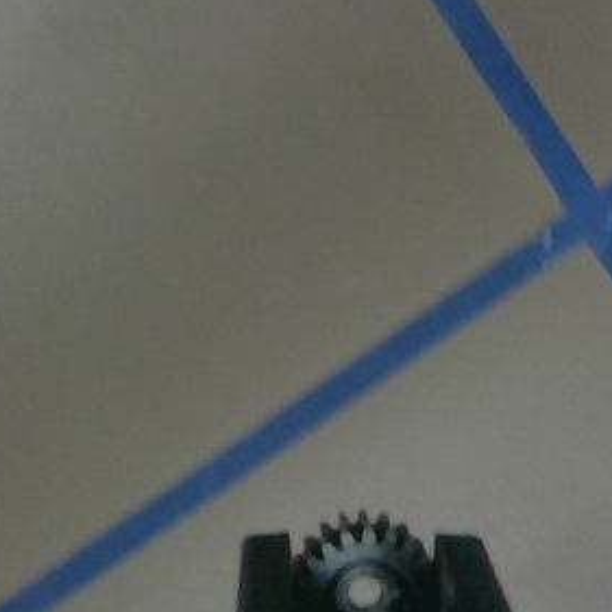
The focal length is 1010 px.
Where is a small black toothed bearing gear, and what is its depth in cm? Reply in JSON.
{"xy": [362, 578], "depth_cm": 15.0}
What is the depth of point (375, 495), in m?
0.29
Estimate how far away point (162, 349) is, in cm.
28.4
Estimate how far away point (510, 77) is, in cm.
27.6
